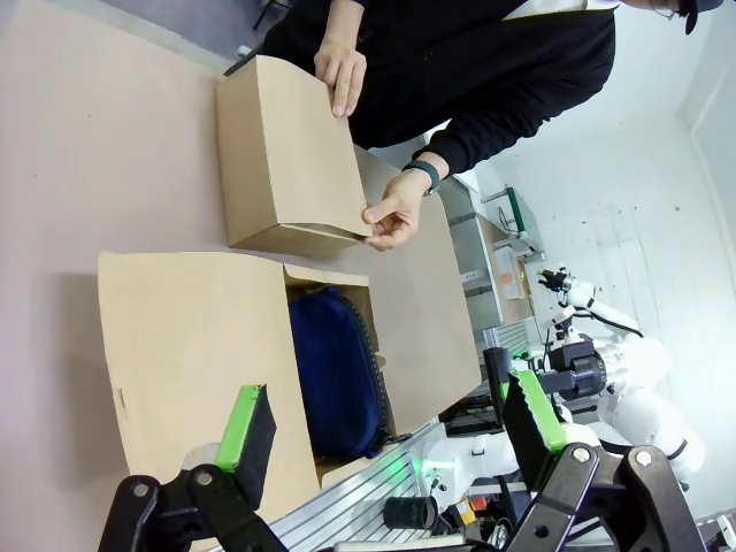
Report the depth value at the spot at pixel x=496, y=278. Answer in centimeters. 208.9 cm
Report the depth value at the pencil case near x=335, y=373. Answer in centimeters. 50.4 cm
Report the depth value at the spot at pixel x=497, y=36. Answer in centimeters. 62.2 cm
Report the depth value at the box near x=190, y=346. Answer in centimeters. 31.5 cm
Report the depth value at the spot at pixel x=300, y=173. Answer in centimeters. 49.1 cm
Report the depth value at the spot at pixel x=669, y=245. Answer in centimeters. 272.3 cm
